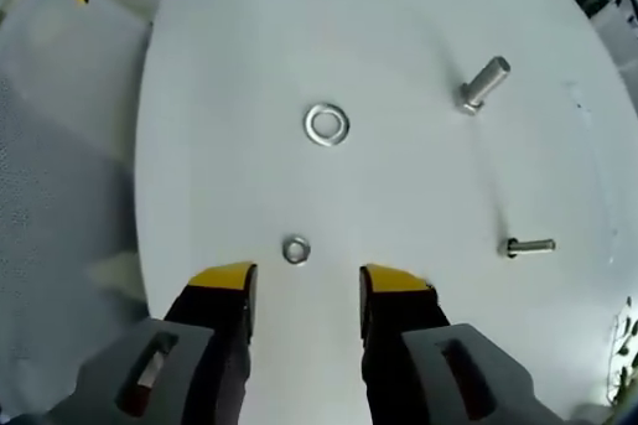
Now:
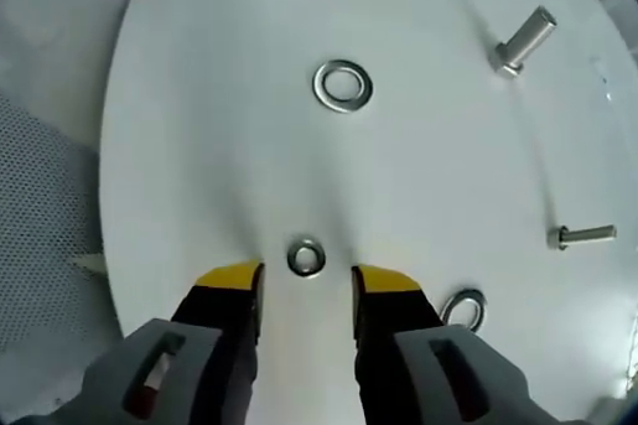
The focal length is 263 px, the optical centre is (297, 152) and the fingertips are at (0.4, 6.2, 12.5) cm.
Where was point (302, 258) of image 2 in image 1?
[292, 250]
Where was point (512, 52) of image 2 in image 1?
[473, 92]
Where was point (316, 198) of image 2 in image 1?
[304, 213]
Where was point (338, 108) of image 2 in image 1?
[323, 142]
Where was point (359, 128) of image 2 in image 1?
[339, 159]
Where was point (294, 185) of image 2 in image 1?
[288, 199]
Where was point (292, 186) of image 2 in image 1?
[287, 200]
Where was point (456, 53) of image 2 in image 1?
[423, 95]
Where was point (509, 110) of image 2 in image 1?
[466, 143]
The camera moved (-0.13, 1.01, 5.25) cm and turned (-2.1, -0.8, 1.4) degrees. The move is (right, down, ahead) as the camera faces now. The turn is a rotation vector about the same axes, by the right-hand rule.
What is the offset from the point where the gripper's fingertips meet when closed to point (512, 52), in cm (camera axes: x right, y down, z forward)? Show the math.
In image 1: (473, 92)
Lens distortion: too large to triangulate
Depth ≈ 13.4 cm
Right of the camera ≈ 15.8 cm
Down from the camera ≈ -7.4 cm
Offset = (right, down, depth) - fingertips = (15.8, -7.4, 13.4) - (0.4, 6.2, 12.5) = (15.4, -13.6, 0.9) cm
Would closing now pinch that exact spot? no
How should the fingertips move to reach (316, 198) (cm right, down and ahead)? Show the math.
In image 1: (304, 213)
Lens distortion: small
With the camera's turn undone = (304, 213) rotated by (2.1, 0.8, -1.4) degrees = (309, 203)
Parallax in x = 309 - 316 = -7 px, too small to triangulate
Depth ≈ 13.1 cm
Right of the camera = (x - centre x) × depth / focal length = (316 - 297) × 13.1 / 263 = 0.9 cm
Down from the camera = (y - centre y) × depth / focal length = (198 - 152) × 13.1 / 263 = 2.3 cm
Offset = (right, down, depth) - fingertips = (0.9, 2.3, 13.1) - (0.4, 6.2, 12.5) = (0.5, -3.9, 0.6) cm
Would closing now pinch that exact spot? no
